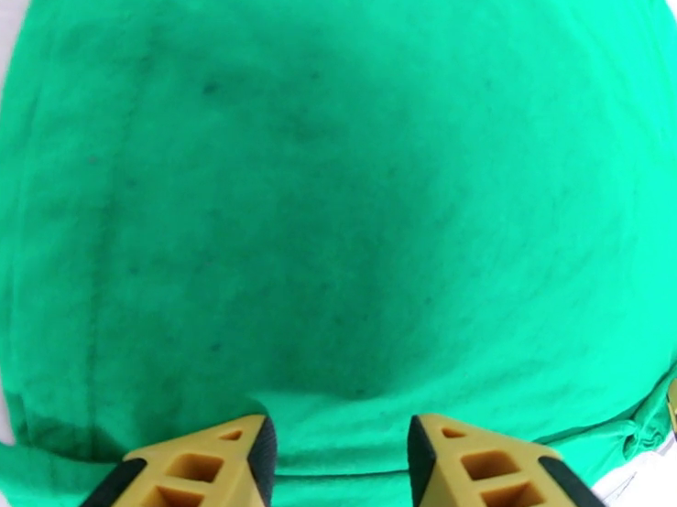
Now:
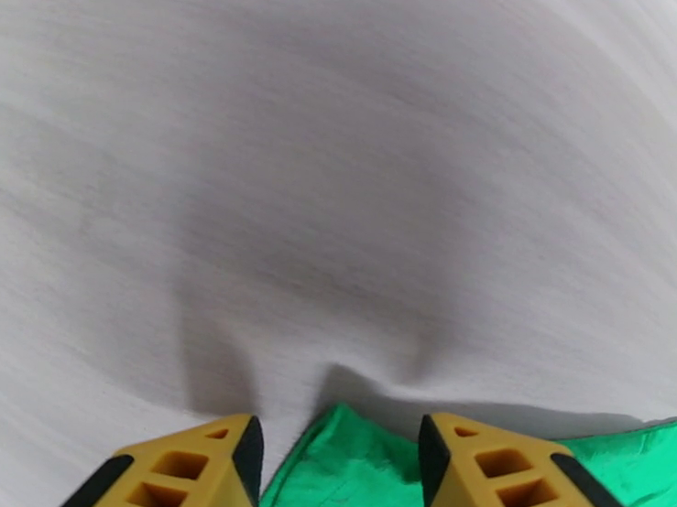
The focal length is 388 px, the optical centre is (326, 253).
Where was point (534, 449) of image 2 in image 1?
on the gripper
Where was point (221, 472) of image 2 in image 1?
on the gripper
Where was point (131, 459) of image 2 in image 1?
on the gripper
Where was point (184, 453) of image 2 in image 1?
on the gripper
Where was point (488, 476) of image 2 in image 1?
on the gripper
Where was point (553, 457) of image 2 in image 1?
on the gripper
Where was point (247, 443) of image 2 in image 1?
on the gripper
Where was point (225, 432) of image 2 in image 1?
on the gripper
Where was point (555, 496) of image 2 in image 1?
on the gripper
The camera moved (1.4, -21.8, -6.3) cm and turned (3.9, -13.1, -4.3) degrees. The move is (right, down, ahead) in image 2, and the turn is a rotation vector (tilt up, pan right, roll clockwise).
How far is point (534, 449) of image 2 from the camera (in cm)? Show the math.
In image 1: it moves with the camera, so can't triangulate
Depth ≈ 6.3 cm
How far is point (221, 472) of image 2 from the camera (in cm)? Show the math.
In image 1: it moves with the camera, so can't triangulate
Depth ≈ 6.2 cm
